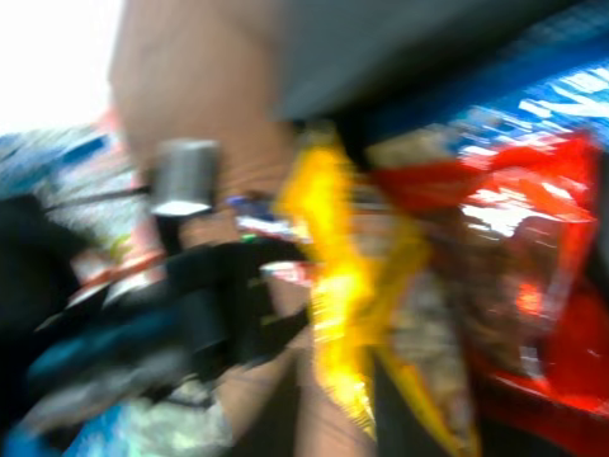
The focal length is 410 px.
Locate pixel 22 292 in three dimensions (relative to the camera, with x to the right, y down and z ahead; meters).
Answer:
(-0.137, 0.031, 0.208)

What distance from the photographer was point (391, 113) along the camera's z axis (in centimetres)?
20.2

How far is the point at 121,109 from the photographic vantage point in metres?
0.823

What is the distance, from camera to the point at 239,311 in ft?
0.694

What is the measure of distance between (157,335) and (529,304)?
0.580 ft

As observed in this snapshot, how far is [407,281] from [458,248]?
0.125 feet

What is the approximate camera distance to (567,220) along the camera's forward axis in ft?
0.493

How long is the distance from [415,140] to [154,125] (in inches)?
22.34

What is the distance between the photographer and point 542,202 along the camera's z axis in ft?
0.513

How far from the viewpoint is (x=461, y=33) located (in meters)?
0.135

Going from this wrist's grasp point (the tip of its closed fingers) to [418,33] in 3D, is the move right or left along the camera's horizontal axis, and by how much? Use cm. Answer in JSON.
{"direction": "right", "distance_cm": 3.2}

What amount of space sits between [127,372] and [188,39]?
382 mm

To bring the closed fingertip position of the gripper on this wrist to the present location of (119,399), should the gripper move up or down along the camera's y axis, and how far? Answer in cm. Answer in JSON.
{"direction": "down", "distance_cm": 5.5}

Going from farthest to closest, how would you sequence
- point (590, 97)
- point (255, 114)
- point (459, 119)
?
point (255, 114)
point (459, 119)
point (590, 97)

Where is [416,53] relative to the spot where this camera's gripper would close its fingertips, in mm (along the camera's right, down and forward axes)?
(35, -98, 53)

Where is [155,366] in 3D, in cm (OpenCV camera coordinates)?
(-7.5, 7.0, 21.4)

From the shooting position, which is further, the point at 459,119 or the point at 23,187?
the point at 23,187

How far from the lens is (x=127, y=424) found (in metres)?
1.013

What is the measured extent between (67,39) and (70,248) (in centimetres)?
71.6

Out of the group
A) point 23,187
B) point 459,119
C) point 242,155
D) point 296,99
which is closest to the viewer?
point 459,119

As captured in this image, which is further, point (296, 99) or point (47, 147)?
point (47, 147)

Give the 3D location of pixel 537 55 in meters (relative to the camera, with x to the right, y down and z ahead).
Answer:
(0.083, -0.062, 0.140)

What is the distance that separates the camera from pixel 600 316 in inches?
6.44

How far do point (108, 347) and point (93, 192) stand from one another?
0.926 metres

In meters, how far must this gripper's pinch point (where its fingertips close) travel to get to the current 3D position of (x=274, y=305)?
0.133

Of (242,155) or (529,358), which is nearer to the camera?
(529,358)

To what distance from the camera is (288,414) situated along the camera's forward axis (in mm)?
74
